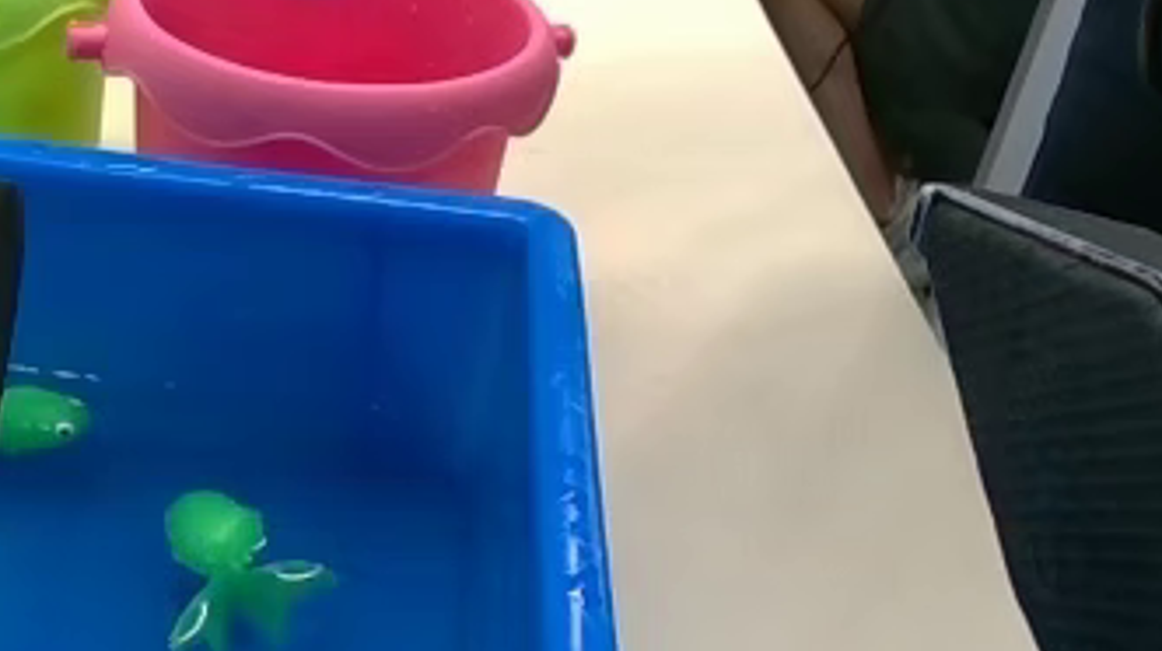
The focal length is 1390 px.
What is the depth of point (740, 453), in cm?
36.3
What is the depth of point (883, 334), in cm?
41.8
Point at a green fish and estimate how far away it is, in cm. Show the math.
Pixel: (215, 533)
Edge pixels: (169, 645), (265, 529)
Span in the image = sqrt((265 - 169)**2 + (645 - 529)**2) = 151 px
Actual span ~ 3.0 cm
Depth = focal length * actual span / span in the image = 1390 * 3.0 / 151 = 27.6 cm
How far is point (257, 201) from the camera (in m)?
0.290
